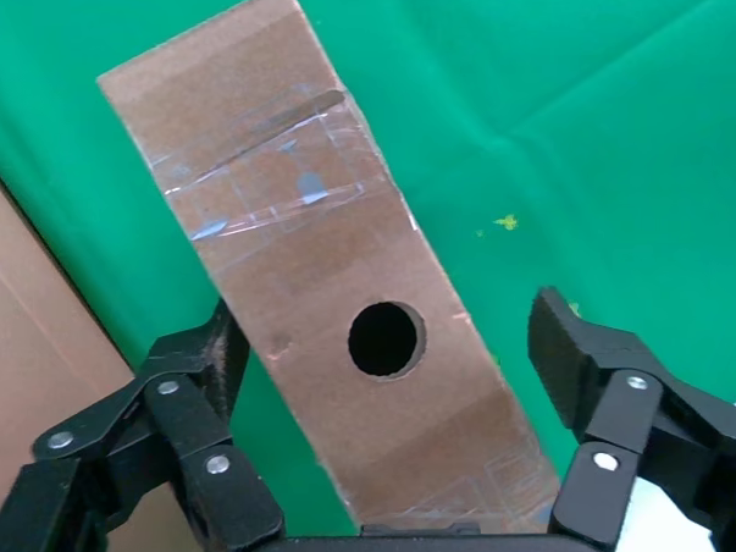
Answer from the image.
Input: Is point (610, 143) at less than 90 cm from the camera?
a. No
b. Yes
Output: b
